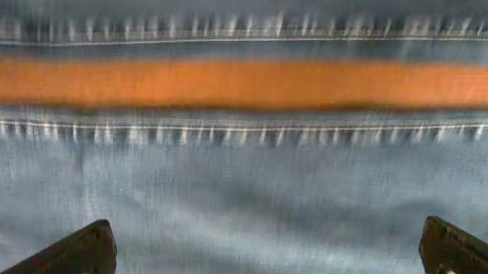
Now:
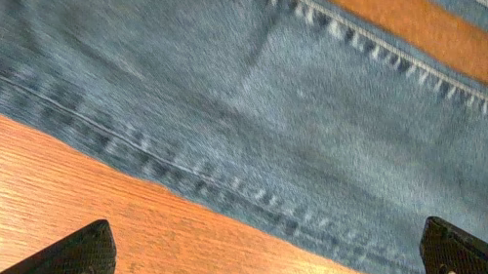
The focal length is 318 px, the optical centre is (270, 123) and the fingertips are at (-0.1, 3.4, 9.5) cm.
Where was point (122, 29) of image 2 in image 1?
out of view
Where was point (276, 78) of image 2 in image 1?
[110, 195]
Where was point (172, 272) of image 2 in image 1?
out of view
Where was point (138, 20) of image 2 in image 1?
out of view
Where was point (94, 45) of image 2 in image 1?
out of view
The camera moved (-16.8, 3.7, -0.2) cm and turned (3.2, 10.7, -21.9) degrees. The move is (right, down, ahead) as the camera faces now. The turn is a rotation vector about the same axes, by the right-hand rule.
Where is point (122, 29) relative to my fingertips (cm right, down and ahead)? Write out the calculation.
In image 1: out of view, so can't triangulate
Depth ≈ 17.8 cm
Right of the camera = (x - centre x) · depth / focal length = (122 - 270) · 17.8 / 318 = -8.3 cm
Down from the camera = (y - centre y) · depth / focal length = (29 - 123) · 17.8 / 318 = -5.3 cm
From the fingertips = (right, down, depth) - fingertips = (-8.3, -5.3, 17.8) - (-0.1, 3.4, 9.5) = (-8.2, -8.7, 8.3) cm
Would the fingertips close on that exact spot? no
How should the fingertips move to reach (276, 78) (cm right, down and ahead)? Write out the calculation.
In image 1: (110, 195)
Lens distortion: small
With the camera's turn undone = (110, 195) rotated by (-3.2, -10.7, 21.9) degrees = (4, 137)
Disparity in x = 4 - 276 = -272 px
Pixels from centre = 4 - 270 = -266 px
Depth = (focal length · move right - pixels from centre · move ahead) / disparity = (318 · (-16.8) - (-266) · (-0.2)) / (-272) = (-5342.4 - 53.2) / (-272) = -5395.6 / (-272) = 19.8 cm
Right of the camera = (x - centre x) · depth / focal length = (276 - 270) · 19.8 / 318 = 0.4 cm
Down from the camera = (y - centre y) · depth / focal length = (78 - 123) · 19.8 / 318 = -2.8 cm
From the fingertips = (right, down, depth) - fingertips = (0.4, -2.8, 19.8) - (-0.1, 3.4, 9.5) = (0.5, -6.2, 10.3) cm
Would the fingertips close on that exact spot? no
